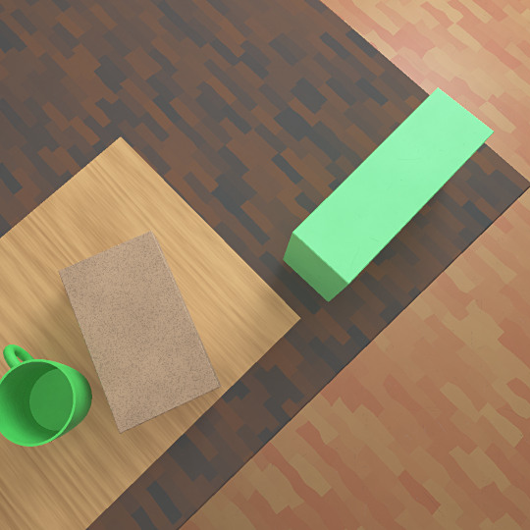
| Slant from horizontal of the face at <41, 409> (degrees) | 0 |
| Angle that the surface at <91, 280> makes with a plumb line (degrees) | 90 |
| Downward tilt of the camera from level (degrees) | 76 |
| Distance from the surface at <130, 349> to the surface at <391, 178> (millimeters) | 298 |
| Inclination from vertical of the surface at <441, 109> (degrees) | 90 |
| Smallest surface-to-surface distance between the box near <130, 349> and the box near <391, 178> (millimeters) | 119 |
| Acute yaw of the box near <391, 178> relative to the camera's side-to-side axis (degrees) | 46 |
